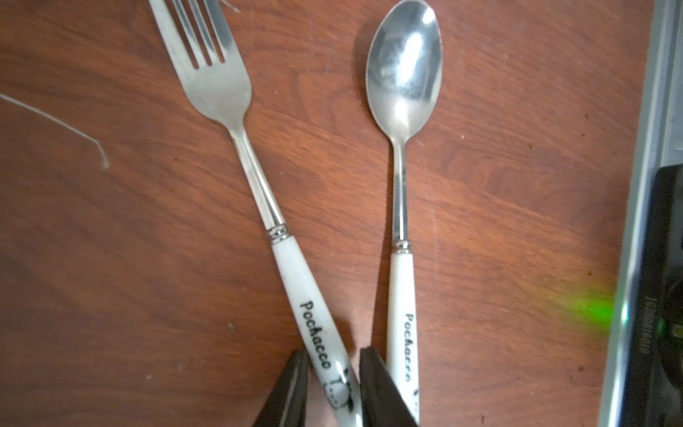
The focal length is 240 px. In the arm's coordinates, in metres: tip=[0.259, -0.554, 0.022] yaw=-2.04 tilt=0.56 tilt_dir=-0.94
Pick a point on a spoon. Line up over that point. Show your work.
Spoon: at (406, 52)
Where the gripper would land: (337, 353)
Error right in the image: about 0.029 m
Error up in the image: about 0.116 m
Image right, in the arm's axes = (cos(yaw), sin(yaw)) = (cos(-2.04), sin(-2.04)) = (-0.452, -0.892)
Image up, in the arm's axes = (-sin(yaw), cos(yaw)) = (0.892, -0.452)
Move = error right * image right + error up * image up = 0.029 * (-0.452, -0.892) + 0.116 * (0.892, -0.452) = (0.090, -0.078) m
New position = tip + move = (0.259, -0.554) + (0.090, -0.078) = (0.349, -0.632) m
Distance to move = sqrt(0.090^2 + (-0.078)^2) = 0.119 m
Lined up already (within 0.02 m)? 0.119 >= 0.02, so no
